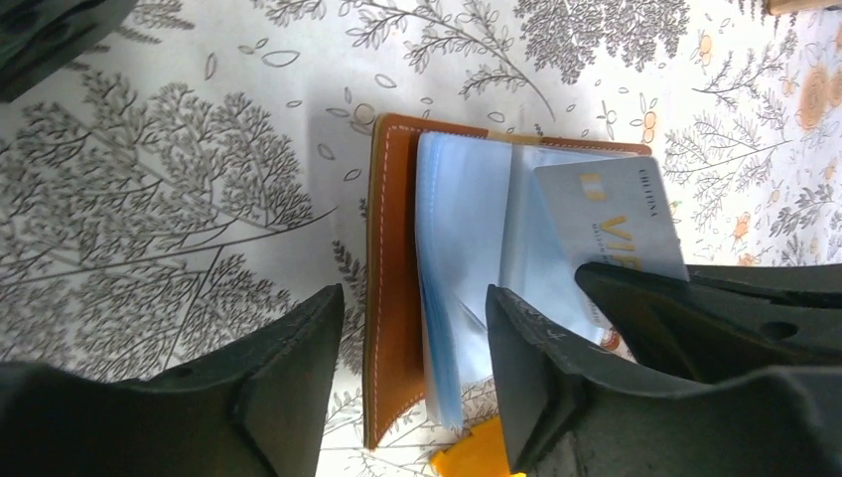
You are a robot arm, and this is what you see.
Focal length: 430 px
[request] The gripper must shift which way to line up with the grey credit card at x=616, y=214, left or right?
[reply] right
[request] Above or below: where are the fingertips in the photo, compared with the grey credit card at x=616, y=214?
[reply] below
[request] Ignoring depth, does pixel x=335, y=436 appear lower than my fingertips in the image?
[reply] yes
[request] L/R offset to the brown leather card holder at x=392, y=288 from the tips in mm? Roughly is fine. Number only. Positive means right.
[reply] -9
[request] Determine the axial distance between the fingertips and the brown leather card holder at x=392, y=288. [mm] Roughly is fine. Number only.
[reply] 9
